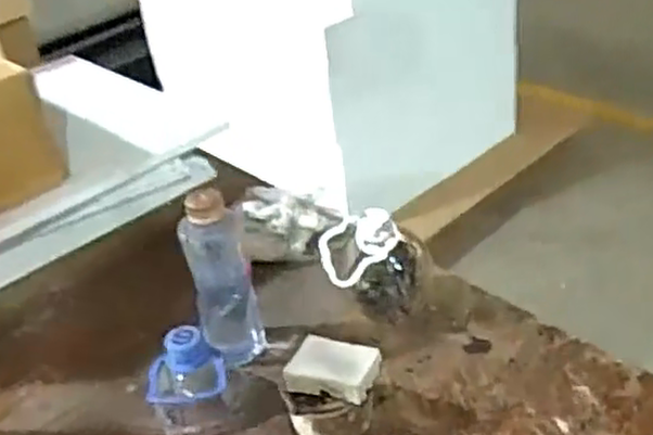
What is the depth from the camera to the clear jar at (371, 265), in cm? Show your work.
Opposite edges: (332, 226), (417, 310)
Actual span across the view ≈ 11.9 cm
Span in the image = √((417 − 332)² + (310 − 226)²) = 120 px
Focal length ≈ 780 px
Distance = focal length × actual span ÷ span in the image = 780 × 11.9 ÷ 120 = 77.3 cm
